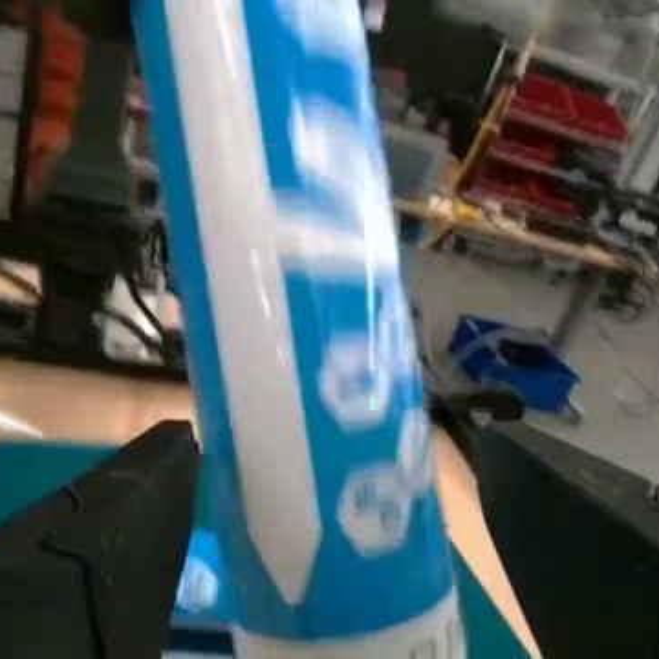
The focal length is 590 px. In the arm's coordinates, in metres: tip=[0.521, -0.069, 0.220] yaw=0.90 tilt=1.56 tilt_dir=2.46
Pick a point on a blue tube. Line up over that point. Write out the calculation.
Blue tube: at (286, 312)
Going straight down, the gripper lands at: (336, 433)
Error right in the image ~ -0.016 m
Error up in the image ~ -0.004 m
Image right, in the arm's axes = (cos(yaw), sin(yaw)) = (cos(0.90), sin(0.90)) = (0.622, 0.783)
Image up, in the arm's axes = (-sin(yaw), cos(yaw)) = (-0.783, 0.622)
Move = error right * image right + error up * image up = -0.016 * (0.622, 0.783) + (-0.004) * (-0.783, 0.622) = (-0.007, -0.015) m
Goal = tip + move = (0.521, -0.069) + (-0.007, -0.015) = (0.514, -0.084) m
Length of the move = sqrt((-0.007)**2 + (-0.015)**2) = 0.017 m
Lined up before moving (within 0.02 m)? 0.017 < 0.02, so yes
